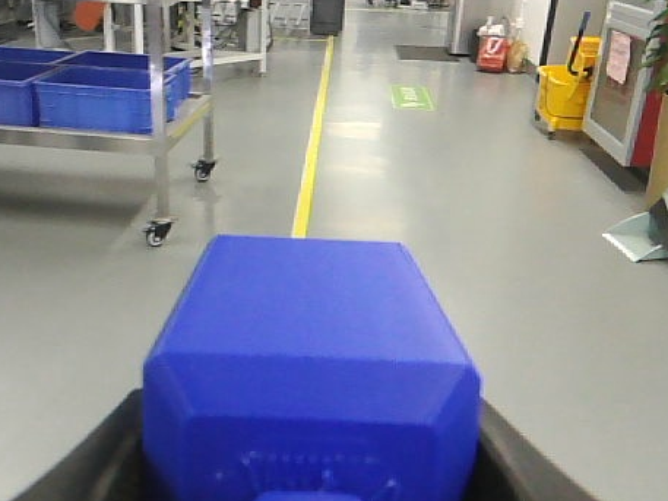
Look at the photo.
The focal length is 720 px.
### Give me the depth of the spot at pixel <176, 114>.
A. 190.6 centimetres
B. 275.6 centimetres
B. 275.6 centimetres

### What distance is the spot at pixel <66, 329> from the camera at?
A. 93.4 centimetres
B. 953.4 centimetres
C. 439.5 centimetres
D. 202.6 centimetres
D. 202.6 centimetres

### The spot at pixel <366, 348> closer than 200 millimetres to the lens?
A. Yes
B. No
A. Yes

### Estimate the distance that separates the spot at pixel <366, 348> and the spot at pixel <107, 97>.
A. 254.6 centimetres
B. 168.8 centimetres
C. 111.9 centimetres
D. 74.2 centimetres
A. 254.6 centimetres

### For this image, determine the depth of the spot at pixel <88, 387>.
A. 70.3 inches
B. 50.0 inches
A. 70.3 inches

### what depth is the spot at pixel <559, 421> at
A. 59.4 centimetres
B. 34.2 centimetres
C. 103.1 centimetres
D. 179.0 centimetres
D. 179.0 centimetres

